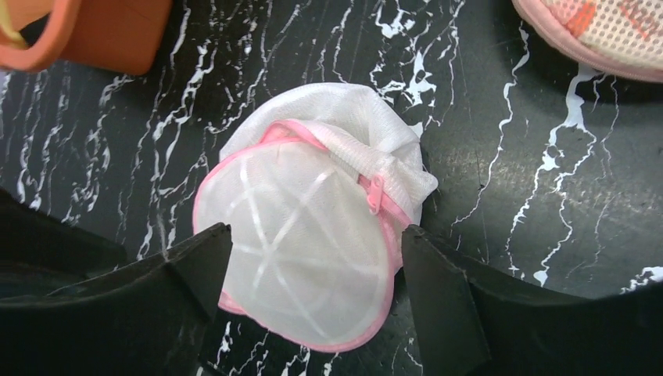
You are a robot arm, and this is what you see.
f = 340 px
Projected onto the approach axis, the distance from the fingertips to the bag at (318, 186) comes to 2 in.
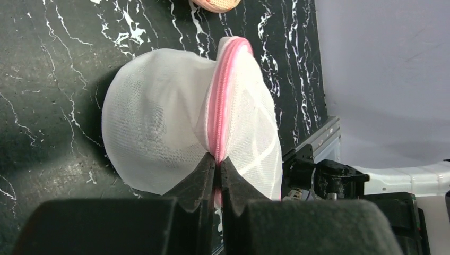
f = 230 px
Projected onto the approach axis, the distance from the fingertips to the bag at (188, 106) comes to 1 in.
